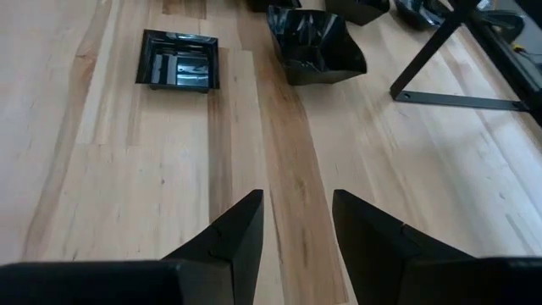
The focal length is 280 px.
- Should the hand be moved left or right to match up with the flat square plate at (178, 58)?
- left
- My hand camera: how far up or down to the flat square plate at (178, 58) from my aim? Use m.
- up: 0.048 metres
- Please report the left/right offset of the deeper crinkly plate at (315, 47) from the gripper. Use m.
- right: 0.031 metres
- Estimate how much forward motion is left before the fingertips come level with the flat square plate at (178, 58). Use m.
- 0.150 metres
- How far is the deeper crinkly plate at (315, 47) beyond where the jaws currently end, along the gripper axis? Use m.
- 0.219 metres
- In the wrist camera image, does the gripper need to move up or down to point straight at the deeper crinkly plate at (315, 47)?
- up
